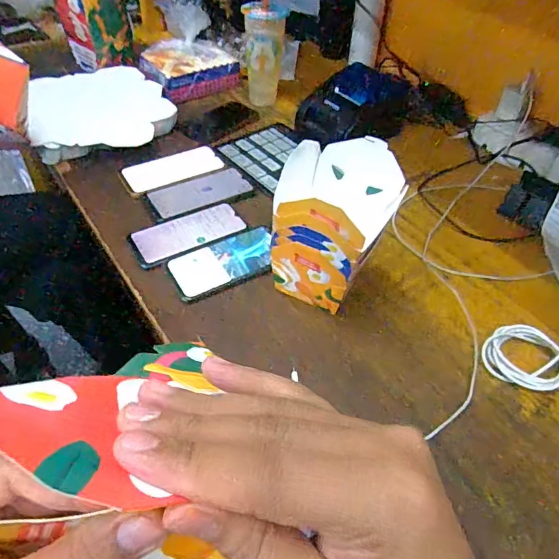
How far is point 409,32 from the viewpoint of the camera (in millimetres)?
945

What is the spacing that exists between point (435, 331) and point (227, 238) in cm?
30.9

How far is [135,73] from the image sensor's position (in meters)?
0.964

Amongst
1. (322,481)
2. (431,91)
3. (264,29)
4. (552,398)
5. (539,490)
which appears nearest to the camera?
(322,481)

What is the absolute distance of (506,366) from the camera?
0.539m

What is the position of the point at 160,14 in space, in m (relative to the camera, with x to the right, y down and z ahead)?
(-0.292, -0.651, 1.128)

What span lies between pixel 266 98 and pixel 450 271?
21.13 inches

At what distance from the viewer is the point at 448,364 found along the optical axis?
0.551 meters

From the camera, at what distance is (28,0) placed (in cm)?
158.6

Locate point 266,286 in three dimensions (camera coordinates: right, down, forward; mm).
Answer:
(-17, 9, 611)

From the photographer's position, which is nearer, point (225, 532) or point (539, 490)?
point (225, 532)

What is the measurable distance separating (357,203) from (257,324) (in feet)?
0.626

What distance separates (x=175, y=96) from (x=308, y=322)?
0.594 meters

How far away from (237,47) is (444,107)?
0.478 m

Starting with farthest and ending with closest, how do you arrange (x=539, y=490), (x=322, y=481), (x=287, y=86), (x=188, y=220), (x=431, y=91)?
(x=287, y=86), (x=431, y=91), (x=188, y=220), (x=539, y=490), (x=322, y=481)

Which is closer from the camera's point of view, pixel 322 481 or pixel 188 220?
pixel 322 481

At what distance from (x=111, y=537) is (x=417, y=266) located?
1.842 ft

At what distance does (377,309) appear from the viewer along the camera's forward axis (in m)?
0.606

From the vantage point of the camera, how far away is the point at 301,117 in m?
0.857

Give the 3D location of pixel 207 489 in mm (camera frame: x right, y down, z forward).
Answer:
(-23, 67, 145)

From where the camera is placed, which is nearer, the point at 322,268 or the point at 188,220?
the point at 322,268

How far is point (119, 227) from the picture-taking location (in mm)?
663

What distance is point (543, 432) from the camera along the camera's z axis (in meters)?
0.498
